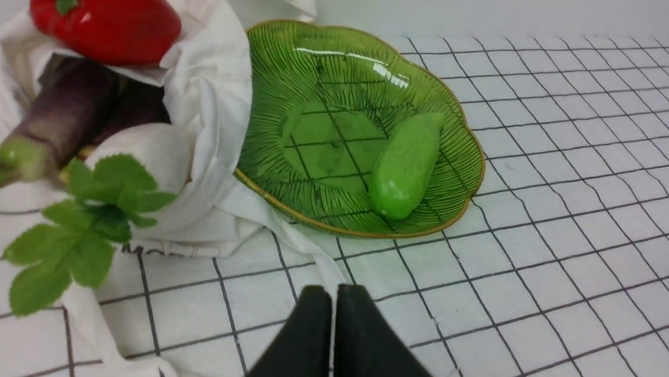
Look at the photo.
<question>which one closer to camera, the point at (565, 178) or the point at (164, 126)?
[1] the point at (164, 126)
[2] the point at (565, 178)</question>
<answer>[1]</answer>
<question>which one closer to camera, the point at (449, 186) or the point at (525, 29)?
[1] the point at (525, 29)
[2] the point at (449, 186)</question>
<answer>[2]</answer>
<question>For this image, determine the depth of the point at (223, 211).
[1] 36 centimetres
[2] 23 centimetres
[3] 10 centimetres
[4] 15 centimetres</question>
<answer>[1]</answer>
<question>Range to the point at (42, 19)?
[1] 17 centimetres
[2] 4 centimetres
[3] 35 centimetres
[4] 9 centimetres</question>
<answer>[3]</answer>
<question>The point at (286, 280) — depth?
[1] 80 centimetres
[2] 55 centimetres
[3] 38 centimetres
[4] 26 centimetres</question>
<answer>[3]</answer>
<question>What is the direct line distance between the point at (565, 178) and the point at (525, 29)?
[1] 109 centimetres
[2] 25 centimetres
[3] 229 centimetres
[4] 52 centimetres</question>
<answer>[2]</answer>
